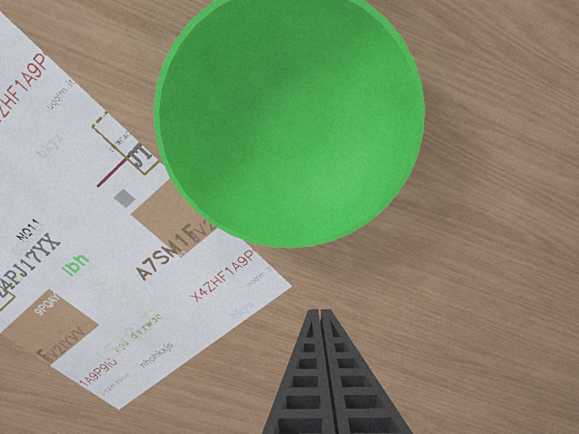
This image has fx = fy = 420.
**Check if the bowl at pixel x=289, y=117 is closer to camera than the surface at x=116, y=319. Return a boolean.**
True

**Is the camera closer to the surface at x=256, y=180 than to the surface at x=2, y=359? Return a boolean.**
True

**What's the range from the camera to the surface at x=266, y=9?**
From the viewpoint of this photo, the surface at x=266, y=9 is 21.5 centimetres away.

